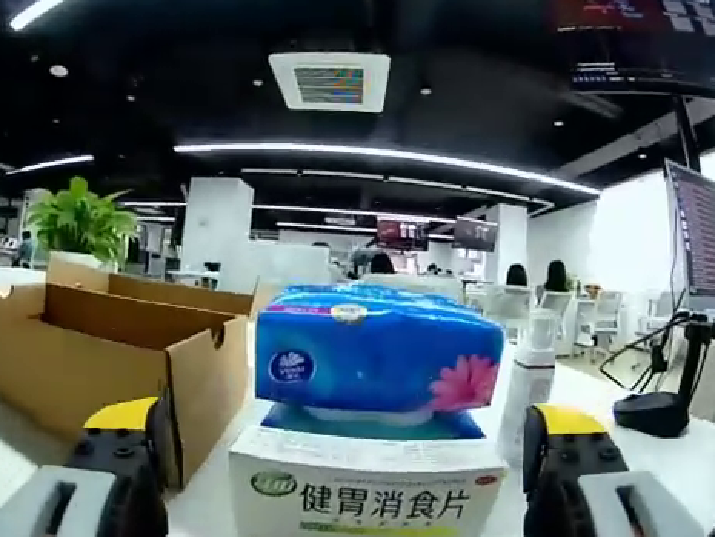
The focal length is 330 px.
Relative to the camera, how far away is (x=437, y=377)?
16.2 cm

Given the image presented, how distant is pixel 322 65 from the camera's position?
219.5 cm

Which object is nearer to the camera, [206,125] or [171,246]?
[206,125]

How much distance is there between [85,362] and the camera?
13.1cm

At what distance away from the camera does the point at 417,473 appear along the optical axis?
0.105 metres

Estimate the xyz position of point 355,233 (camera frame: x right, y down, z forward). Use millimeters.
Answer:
(-20, -560, 5122)

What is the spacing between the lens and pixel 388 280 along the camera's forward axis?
4.407 ft

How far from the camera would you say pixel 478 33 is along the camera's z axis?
186.4 cm

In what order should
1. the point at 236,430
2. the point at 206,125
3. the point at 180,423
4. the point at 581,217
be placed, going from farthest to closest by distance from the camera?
the point at 581,217
the point at 206,125
the point at 236,430
the point at 180,423

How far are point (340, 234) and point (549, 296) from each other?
325.4 centimetres

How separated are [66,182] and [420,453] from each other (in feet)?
21.012

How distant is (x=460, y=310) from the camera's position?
0.624 ft

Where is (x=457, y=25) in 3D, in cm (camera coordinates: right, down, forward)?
(78.1, -179.3, 182.5)

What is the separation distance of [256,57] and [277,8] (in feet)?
2.098

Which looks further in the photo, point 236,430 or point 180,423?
point 236,430

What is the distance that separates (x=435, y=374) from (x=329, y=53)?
2.543 metres

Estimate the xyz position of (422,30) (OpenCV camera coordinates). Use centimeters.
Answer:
(52.4, -179.5, 193.2)

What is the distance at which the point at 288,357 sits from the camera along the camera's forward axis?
0.156m

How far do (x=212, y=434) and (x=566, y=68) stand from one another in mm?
3262

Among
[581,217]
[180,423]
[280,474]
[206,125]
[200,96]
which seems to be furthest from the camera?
[581,217]

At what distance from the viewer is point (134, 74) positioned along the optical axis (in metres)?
2.180

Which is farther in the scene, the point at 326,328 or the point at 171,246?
the point at 171,246

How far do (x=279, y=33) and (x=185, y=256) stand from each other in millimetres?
4002
